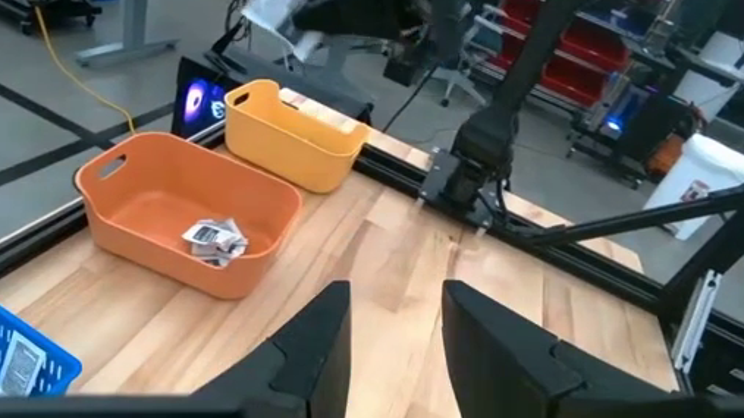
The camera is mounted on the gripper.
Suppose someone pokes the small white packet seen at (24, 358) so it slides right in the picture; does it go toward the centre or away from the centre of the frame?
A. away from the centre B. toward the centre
B. toward the centre
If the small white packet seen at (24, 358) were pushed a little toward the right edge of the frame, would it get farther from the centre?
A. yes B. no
B. no
